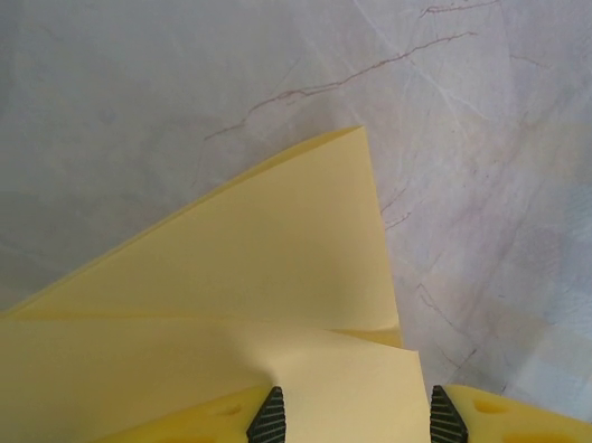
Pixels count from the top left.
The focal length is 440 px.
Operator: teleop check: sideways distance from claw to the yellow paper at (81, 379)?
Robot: left: 4.0 centimetres
